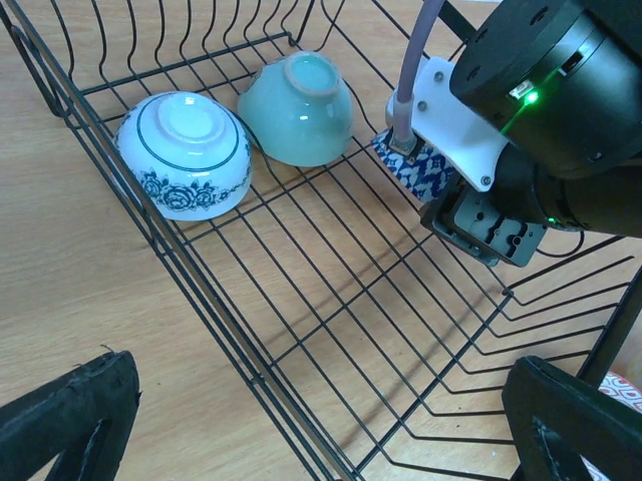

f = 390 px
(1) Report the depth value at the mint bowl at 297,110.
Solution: Approximately 349 mm.
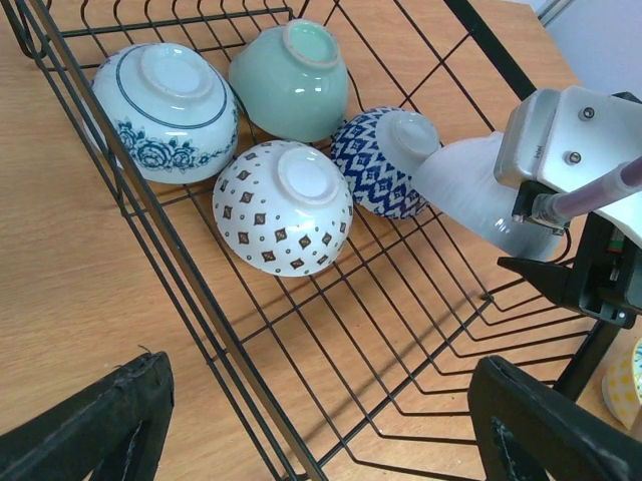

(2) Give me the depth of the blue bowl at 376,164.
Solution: Depth: 333 mm.
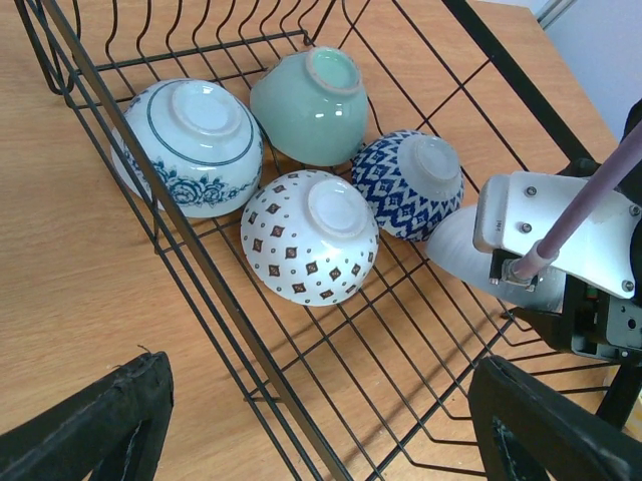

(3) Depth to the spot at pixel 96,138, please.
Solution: Depth: 316 mm.
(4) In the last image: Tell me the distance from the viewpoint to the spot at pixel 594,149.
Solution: Roughly 643 mm from the viewpoint.
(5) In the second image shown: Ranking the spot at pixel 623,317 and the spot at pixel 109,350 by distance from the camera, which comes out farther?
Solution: The spot at pixel 109,350.
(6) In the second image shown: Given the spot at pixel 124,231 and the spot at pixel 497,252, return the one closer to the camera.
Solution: The spot at pixel 124,231, I think.
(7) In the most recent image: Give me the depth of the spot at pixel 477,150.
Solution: About 514 mm from the camera.
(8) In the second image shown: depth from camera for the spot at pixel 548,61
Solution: Somewhere near 699 mm.
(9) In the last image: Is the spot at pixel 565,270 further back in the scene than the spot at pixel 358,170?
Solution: No.
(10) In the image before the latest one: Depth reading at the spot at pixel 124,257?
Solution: Its depth is about 287 mm.
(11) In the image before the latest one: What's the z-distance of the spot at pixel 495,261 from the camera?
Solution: Its depth is about 442 mm.
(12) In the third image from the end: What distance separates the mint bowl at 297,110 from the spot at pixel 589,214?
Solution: approx 244 mm
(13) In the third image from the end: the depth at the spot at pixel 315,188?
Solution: That's 392 mm.
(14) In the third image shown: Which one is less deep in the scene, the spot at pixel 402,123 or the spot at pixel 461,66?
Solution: The closer one is the spot at pixel 402,123.
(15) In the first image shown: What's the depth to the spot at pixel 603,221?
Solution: 177 mm, roughly.
